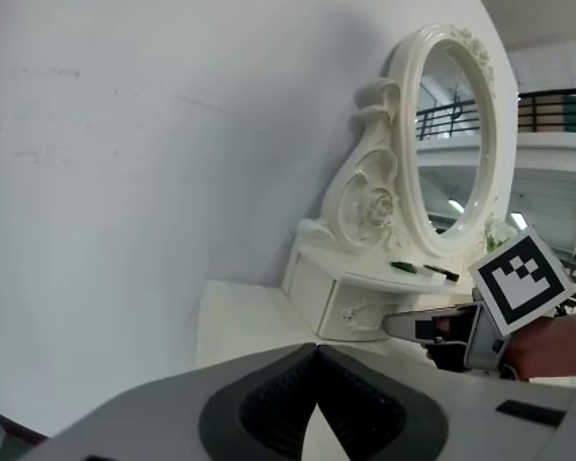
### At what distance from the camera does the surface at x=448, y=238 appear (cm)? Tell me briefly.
The range from the camera to the surface at x=448, y=238 is 45.8 centimetres.

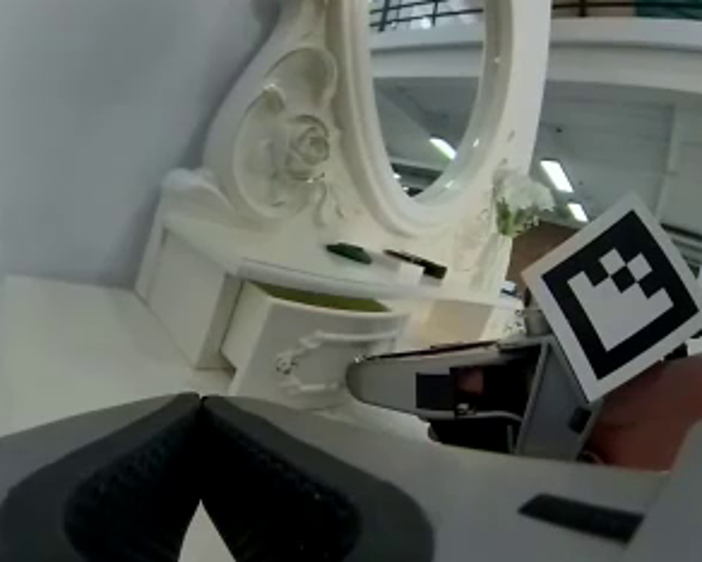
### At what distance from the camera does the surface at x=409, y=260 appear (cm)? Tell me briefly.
The range from the camera to the surface at x=409, y=260 is 54.6 centimetres.

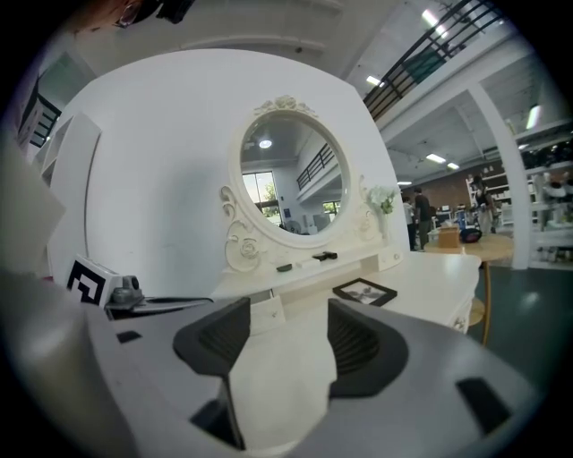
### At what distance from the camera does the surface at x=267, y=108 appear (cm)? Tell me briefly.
The range from the camera to the surface at x=267, y=108 is 47.3 centimetres.

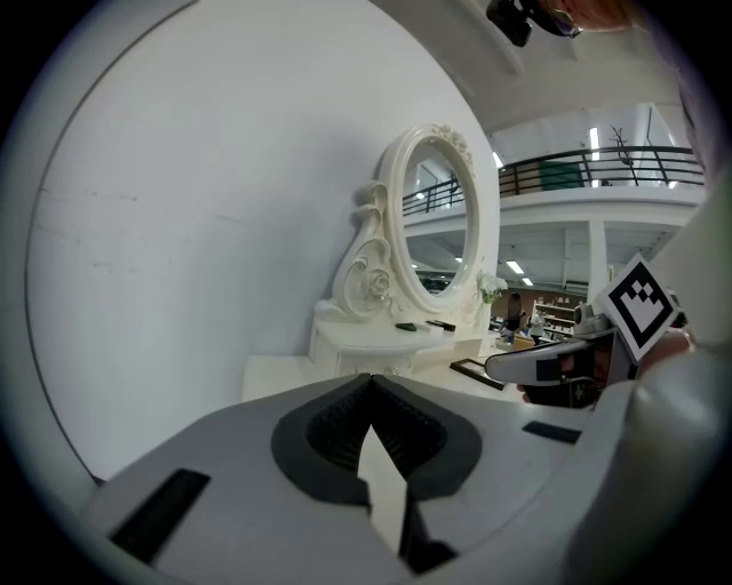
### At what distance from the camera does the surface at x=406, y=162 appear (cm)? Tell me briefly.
The range from the camera to the surface at x=406, y=162 is 38.2 centimetres.

